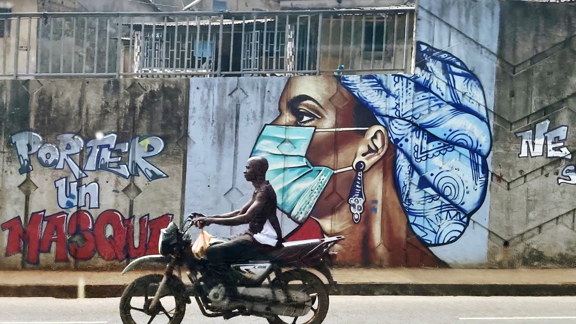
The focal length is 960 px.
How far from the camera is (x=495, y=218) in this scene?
13.5 metres

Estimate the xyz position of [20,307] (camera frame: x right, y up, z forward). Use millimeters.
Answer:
(-3037, -1660, 11181)

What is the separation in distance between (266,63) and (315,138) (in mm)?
1323

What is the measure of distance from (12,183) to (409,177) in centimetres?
572

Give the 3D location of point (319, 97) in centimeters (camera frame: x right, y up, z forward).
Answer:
(46, 93, 1374)

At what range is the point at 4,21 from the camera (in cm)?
1433

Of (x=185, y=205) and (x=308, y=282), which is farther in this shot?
(x=185, y=205)

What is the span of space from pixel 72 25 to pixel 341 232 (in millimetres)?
4956

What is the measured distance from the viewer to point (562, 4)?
13327 millimetres

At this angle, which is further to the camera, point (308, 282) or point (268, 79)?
point (268, 79)

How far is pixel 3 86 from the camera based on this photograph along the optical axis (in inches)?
560

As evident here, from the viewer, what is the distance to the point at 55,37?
14.3 meters

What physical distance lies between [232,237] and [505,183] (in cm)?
595

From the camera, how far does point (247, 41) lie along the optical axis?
45.9ft

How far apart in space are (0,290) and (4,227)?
5.76ft

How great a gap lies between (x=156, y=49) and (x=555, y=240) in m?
6.42

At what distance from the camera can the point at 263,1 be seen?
36425mm

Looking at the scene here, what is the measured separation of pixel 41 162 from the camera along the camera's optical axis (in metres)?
14.1

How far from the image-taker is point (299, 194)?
542 inches

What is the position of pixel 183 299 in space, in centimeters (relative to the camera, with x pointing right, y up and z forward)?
(-92, -122, 861)

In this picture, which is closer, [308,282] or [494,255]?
[308,282]
